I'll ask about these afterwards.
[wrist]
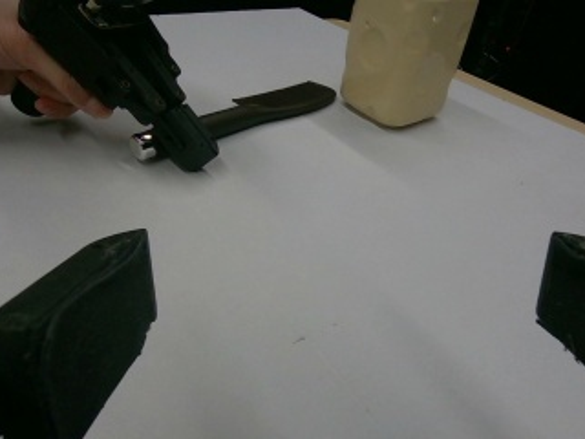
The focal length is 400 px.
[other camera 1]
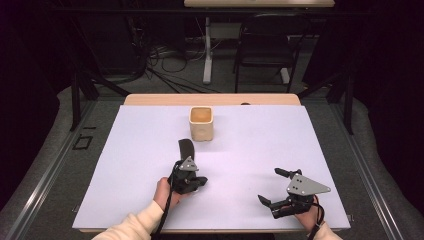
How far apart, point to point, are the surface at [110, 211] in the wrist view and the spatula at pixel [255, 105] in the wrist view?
0.163 m
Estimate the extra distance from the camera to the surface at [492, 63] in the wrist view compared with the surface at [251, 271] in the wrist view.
1.739 m
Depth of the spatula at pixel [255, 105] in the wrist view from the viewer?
0.350 m
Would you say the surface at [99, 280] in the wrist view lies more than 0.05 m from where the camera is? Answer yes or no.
yes
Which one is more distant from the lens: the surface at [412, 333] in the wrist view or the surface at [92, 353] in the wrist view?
the surface at [412, 333] in the wrist view
